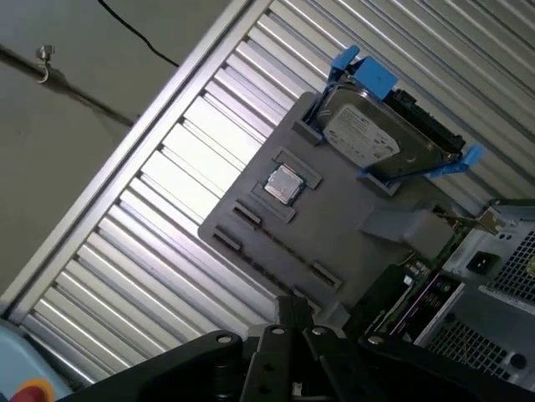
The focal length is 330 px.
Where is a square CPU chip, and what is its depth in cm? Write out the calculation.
Position in the image: (285, 184)
Edge pixels: (270, 174), (297, 194)
Size in the image = sqrt((297 - 270)^2 + (194 - 174)^2) = 34 px
Actual size ≈ 3.6 cm
Distance from the camera = focal length * actual size / size in the image = 330 * 3.6 / 34 = 34.9 cm
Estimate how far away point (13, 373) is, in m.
0.343
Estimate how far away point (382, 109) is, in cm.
22.8
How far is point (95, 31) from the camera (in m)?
1.133
